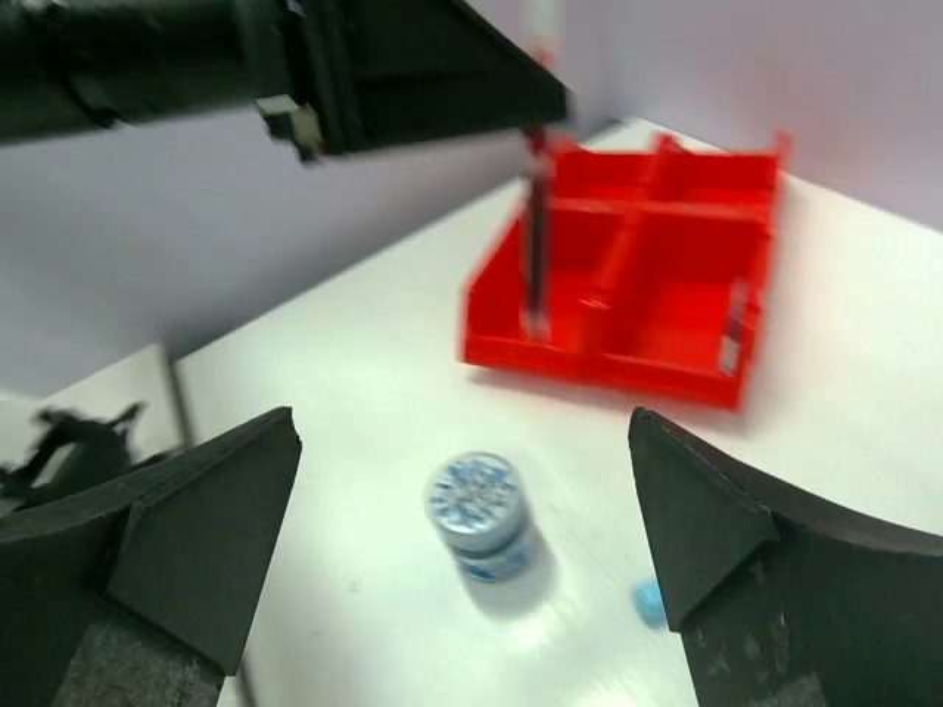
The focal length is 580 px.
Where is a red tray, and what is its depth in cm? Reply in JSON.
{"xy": [659, 231], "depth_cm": 54.0}
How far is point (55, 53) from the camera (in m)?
0.163
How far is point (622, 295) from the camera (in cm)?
49.1
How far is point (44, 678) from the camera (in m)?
0.068
